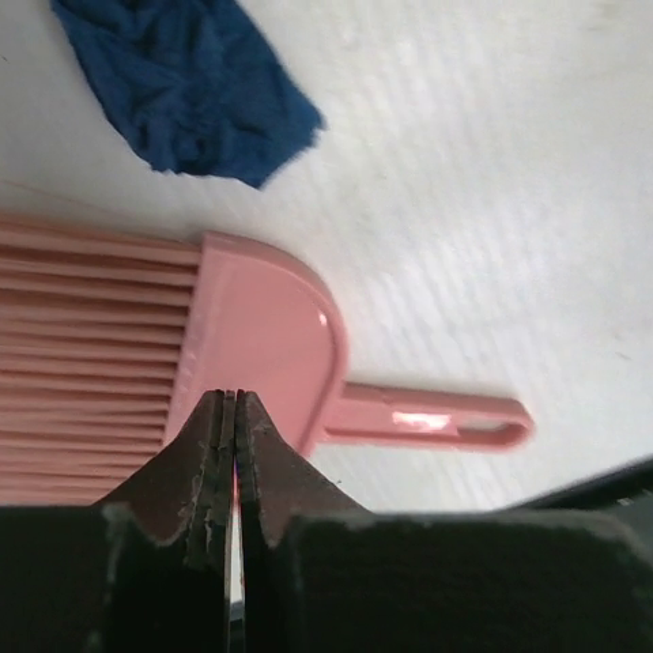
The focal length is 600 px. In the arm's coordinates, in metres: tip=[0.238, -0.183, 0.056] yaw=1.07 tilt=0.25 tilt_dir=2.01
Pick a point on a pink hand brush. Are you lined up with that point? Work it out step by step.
Pink hand brush: pixel (120, 323)
Spot straight below the gripper: (234, 331)
Offset right in the picture ~ -0.033 m
Offset up in the picture ~ 0.006 m
Picture right, in the arm's axes = (cos(yaw), sin(yaw)) = (cos(1.07), sin(1.07)) = (0.480, 0.877)
Picture up, in the arm's axes = (-sin(yaw), cos(yaw)) = (-0.877, 0.480)
Move = offset right * picture right + offset up * picture up = -0.033 * (0.480, 0.877) + 0.006 * (-0.877, 0.480) = (-0.021, -0.026) m
Goal = tip + move = (0.238, -0.183) + (-0.021, -0.026) = (0.217, -0.209) m
Length of the move = sqrt((-0.021)**2 + (-0.026)**2) = 0.033 m
Lined up (within 0.02 m)? 0.033 >= 0.02, so no
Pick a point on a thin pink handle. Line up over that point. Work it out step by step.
Thin pink handle: pixel (380, 415)
Spot straight below the gripper: (234, 331)
Offset right in the picture ~ 0.050 m
Offset up in the picture ~ -0.046 m
Picture right, in the arm's axes = (cos(yaw), sin(yaw)) = (cos(1.07), sin(1.07)) = (0.480, 0.877)
Picture up, in the arm's axes = (-sin(yaw), cos(yaw)) = (-0.877, 0.480)
Move = offset right * picture right + offset up * picture up = 0.050 * (0.480, 0.877) + (-0.046) * (-0.877, 0.480) = (0.064, 0.022) m
Goal = tip + move = (0.238, -0.183) + (0.064, 0.022) = (0.302, -0.161) m
Length of the move = sqrt(0.064**2 + 0.022**2) = 0.068 m
Lined up to begin with (within 0.02 m)? 0.068 >= 0.02, so no
